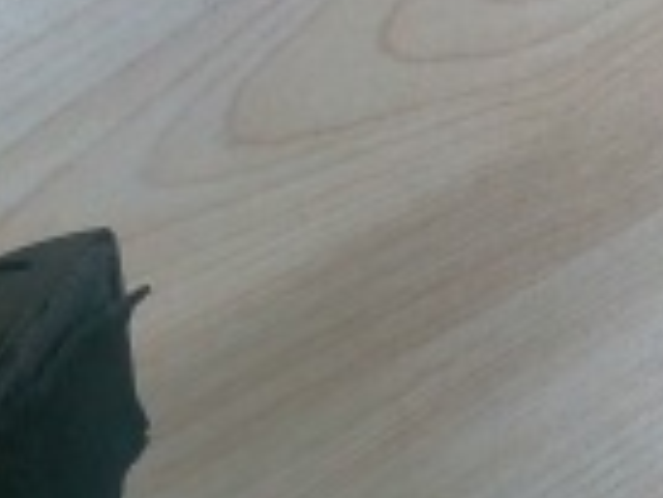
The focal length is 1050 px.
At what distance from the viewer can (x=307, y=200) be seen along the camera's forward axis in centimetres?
17.4

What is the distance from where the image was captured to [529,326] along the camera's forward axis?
174mm

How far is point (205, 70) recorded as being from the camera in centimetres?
17.6

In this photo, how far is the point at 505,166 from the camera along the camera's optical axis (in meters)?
0.18

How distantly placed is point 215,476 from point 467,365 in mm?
45

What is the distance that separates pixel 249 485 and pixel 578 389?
0.06 metres

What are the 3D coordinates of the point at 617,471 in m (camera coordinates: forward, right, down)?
(0.173, 0.049, 0.038)

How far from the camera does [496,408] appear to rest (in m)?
0.17

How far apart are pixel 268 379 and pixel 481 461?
0.124ft

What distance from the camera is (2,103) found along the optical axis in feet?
0.57

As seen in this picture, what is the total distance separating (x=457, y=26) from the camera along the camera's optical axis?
0.586ft

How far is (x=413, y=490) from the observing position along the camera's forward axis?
0.17 meters

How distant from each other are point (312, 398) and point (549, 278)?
4.5cm

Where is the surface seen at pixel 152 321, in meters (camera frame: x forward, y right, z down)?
(0.171, -0.028, 0.012)

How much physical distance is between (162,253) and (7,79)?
0.120 feet

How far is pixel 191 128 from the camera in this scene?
6.87 inches

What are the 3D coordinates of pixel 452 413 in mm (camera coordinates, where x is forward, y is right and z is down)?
(172, 20, 27)
